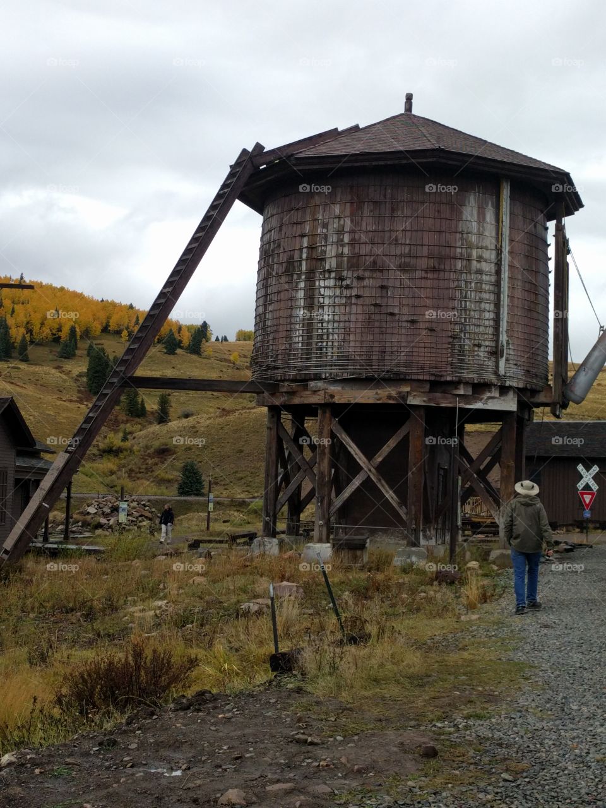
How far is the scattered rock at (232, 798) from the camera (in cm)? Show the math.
Opposite edges: (217, 803), (247, 803)
Physical size ≈ 16.2 cm
Size in the image = 247 − 217 = 30 px
Focal length ≈ 940 px
Depth = focal length × physical size / size in the image = 940 × 16.2 / 30 = 507.6 cm
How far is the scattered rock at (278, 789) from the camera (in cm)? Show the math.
Opposite edges: (265, 788), (295, 787)
Physical size ≈ 16.3 cm
Size in the image = √((295 − 265)² + (788 − 787)²) = 30 px
Depth = focal length × physical size / size in the image = 940 × 16.3 / 30 = 510.7 cm
